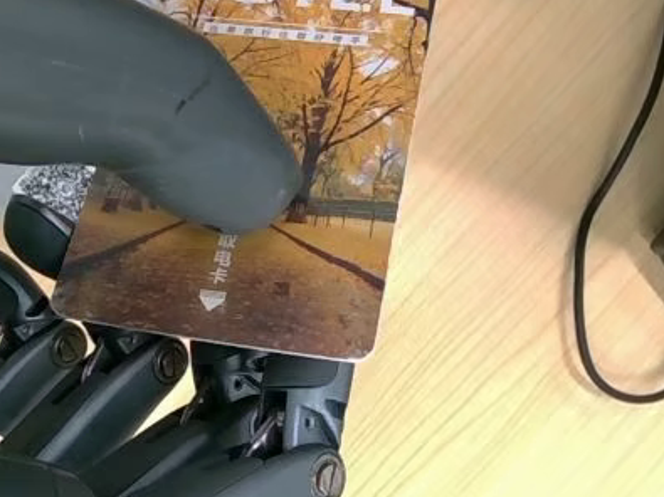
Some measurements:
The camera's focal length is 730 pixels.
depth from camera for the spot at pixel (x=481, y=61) The depth is 29.8 centimeters.
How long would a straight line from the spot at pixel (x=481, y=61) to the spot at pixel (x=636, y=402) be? My estimate is 17.3 centimeters.
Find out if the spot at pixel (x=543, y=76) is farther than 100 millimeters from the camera yes
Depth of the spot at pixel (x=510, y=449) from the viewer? Roughly 33.7 centimeters.
